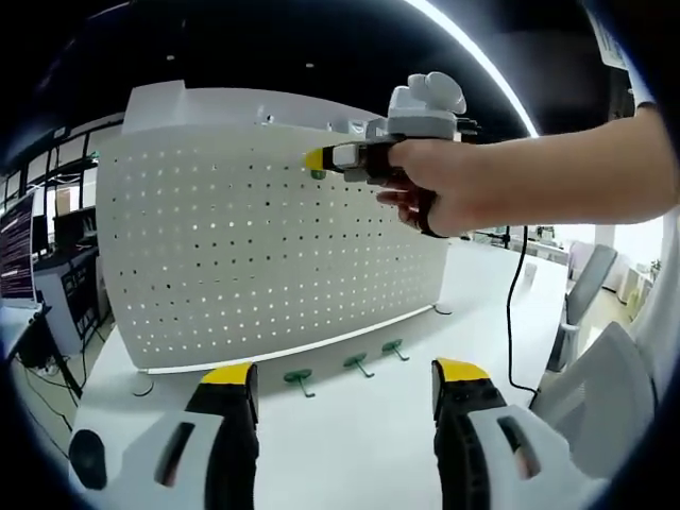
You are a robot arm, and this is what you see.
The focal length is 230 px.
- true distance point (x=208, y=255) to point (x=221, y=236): 1.3in
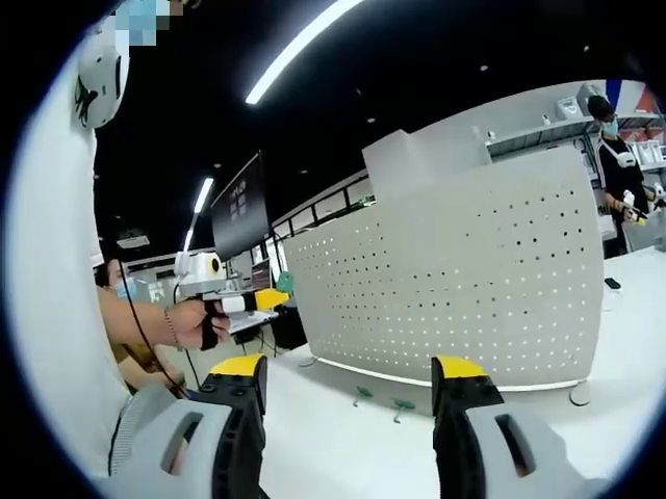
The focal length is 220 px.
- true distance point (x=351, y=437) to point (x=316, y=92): 106.7in
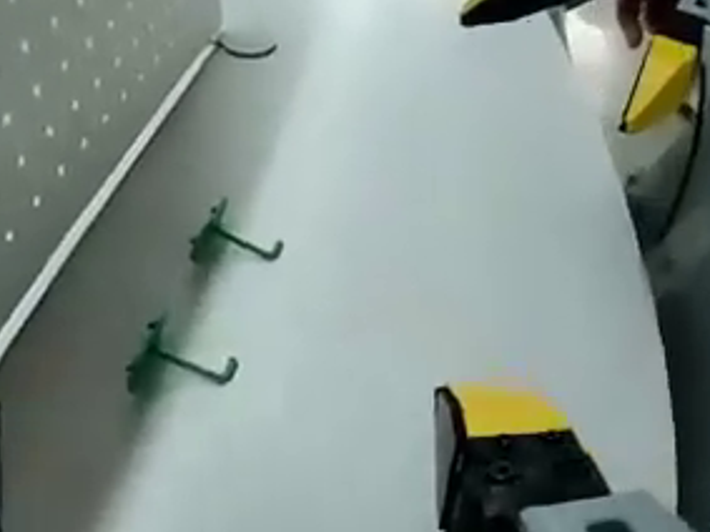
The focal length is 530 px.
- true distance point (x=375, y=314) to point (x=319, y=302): 1.2in
